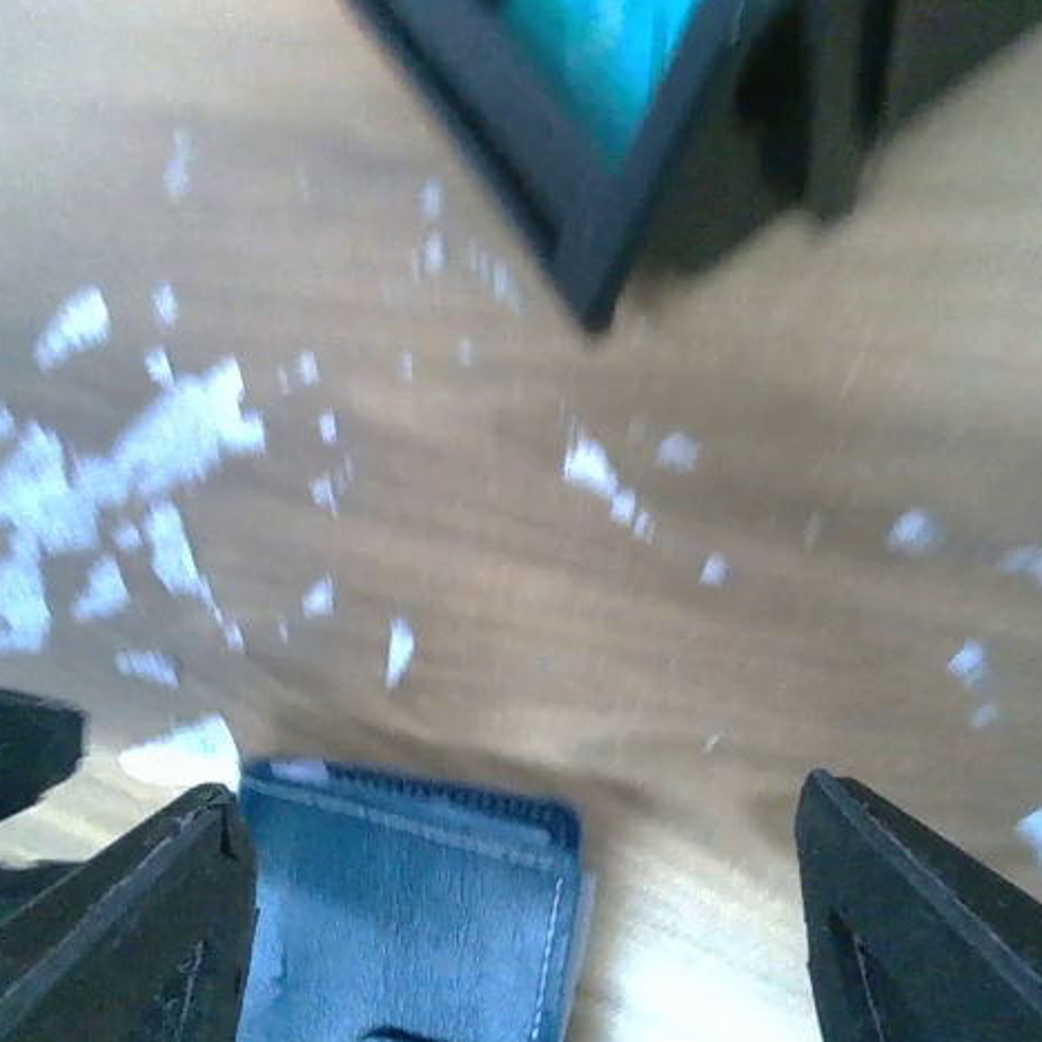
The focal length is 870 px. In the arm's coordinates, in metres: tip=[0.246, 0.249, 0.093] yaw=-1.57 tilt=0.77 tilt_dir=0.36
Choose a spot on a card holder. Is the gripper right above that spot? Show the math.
Card holder: pixel (421, 902)
Where the gripper would land: (661, 797)
Error right in the image: about -0.043 m
Error up in the image: about -0.018 m
Image right, in the arm's axes = (cos(yaw), sin(yaw)) = (cos(-1.57), sin(-1.57)) = (0.001, -1.000)
Image up, in the arm's axes = (-sin(yaw), cos(yaw)) = (1.000, 0.001)
Move = error right * image right + error up * image up = -0.043 * (0.001, -1.000) + (-0.018) * (1.000, 0.001) = (-0.018, 0.043) m
Goal = tip + move = (0.246, 0.249) + (-0.018, 0.043) = (0.228, 0.292) m
Length of the move = sqrt((-0.018)^2 + 0.043^2) = 0.047 m
Lined up (within 0.02 m)? 0.047 >= 0.02, so no
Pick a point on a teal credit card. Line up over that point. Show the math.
Teal credit card: pixel (604, 50)
Where the gripper would land: (661, 797)
Error right in the image: about -0.001 m
Error up in the image: about 0.160 m
Image right, in the arm's axes = (cos(yaw), sin(yaw)) = (cos(-1.57), sin(-1.57)) = (0.001, -1.000)
Image up, in the arm's axes = (-sin(yaw), cos(yaw)) = (1.000, 0.001)
Move = error right * image right + error up * image up = -0.001 * (0.001, -1.000) + 0.160 * (1.000, 0.001) = (0.160, 0.001) m
Goal = tip + move = (0.246, 0.249) + (0.160, 0.001) = (0.406, 0.250) m
Length of the move = sqrt(0.160^2 + 0.001^2) = 0.160 m
Lined up already (within 0.02 m)? 0.160 >= 0.02, so no
